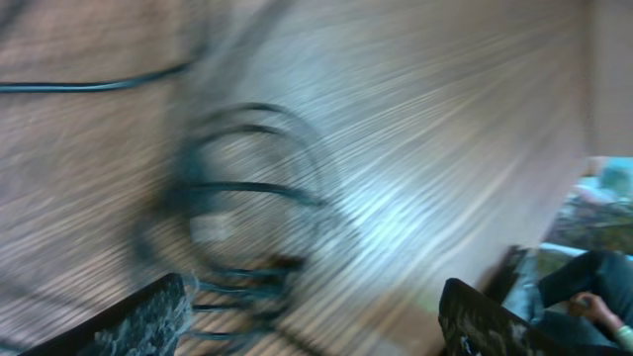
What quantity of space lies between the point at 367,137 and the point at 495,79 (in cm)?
21.2

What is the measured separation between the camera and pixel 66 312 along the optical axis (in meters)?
0.133

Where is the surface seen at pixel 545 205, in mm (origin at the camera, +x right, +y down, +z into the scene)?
(351, 40, 490)

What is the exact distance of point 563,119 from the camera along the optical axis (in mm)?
504

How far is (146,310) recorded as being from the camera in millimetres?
74

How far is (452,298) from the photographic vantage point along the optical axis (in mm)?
89

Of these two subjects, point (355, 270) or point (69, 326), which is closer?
point (69, 326)

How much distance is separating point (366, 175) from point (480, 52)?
200mm

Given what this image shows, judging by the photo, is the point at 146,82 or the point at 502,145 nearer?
the point at 146,82

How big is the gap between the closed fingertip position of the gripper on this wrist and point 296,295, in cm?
12.0

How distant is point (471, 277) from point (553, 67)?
33.4 centimetres

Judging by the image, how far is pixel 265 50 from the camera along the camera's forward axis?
0.585ft

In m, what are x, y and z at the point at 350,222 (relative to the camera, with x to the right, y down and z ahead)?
(0.024, 0.031, 0.231)

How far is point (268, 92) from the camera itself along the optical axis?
0.182 m

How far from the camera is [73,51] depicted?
12.7 cm

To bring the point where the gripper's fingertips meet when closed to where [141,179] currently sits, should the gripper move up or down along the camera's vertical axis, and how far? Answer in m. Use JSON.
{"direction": "up", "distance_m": 0.034}

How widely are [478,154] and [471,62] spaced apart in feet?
0.311

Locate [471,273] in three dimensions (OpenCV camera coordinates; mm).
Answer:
(172, 106, 357)

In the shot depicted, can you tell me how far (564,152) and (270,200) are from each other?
0.551m

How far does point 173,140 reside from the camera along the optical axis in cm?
15.3

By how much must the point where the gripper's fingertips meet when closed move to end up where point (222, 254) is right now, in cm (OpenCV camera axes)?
(-5.1, 0.7, 7.8)

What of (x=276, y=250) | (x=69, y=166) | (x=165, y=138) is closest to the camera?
(x=69, y=166)

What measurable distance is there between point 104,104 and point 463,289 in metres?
0.151

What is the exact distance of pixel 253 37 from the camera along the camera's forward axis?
173 millimetres

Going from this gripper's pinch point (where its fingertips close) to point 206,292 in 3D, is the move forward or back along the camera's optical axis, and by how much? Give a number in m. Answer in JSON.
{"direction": "forward", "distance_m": 0.074}

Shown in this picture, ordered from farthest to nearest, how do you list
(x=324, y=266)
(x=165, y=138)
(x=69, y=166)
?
(x=324, y=266)
(x=165, y=138)
(x=69, y=166)

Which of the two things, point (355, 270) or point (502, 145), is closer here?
point (355, 270)
